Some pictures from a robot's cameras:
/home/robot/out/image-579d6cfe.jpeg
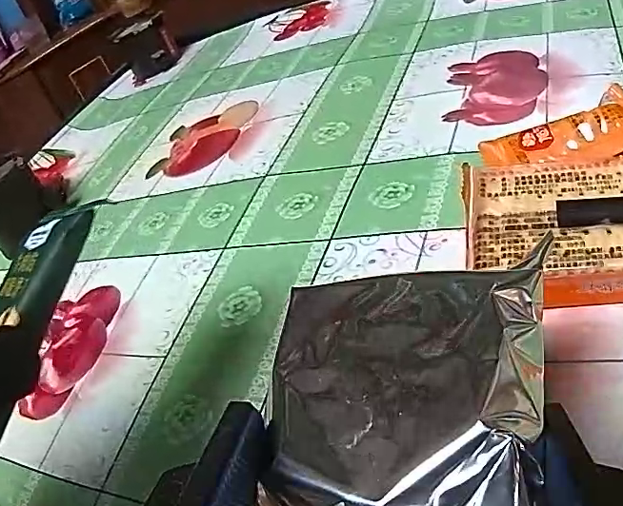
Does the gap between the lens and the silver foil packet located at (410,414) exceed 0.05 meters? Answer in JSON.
{"value": true}
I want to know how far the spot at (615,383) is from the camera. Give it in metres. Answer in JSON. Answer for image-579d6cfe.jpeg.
{"value_m": 0.161}
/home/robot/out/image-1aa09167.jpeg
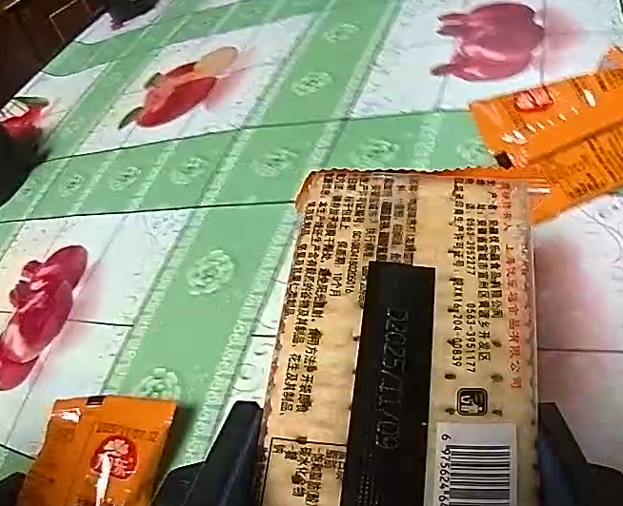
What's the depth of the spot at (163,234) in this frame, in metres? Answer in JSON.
{"value_m": 0.276}
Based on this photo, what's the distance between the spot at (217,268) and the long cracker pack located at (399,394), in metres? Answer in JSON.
{"value_m": 0.146}
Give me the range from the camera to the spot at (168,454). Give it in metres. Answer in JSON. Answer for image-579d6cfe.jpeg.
{"value_m": 0.213}
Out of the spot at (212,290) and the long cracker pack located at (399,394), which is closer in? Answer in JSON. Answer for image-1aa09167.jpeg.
{"value": "long cracker pack located at (399,394)"}
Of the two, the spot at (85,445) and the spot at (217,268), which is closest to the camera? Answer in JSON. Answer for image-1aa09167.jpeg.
{"value": "spot at (85,445)"}
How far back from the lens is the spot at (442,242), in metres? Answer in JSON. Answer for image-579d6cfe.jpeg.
{"value_m": 0.238}
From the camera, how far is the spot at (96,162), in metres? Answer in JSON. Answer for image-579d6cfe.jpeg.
{"value_m": 0.470}
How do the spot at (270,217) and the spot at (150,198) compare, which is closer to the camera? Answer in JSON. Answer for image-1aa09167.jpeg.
{"value": "spot at (270,217)"}
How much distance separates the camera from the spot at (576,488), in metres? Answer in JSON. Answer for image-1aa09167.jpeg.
{"value_m": 0.081}
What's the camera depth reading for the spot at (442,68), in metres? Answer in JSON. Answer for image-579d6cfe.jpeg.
{"value_m": 0.357}
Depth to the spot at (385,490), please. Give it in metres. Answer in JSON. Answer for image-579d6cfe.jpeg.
{"value_m": 0.097}
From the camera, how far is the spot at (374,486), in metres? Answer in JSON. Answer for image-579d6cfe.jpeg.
{"value_m": 0.099}
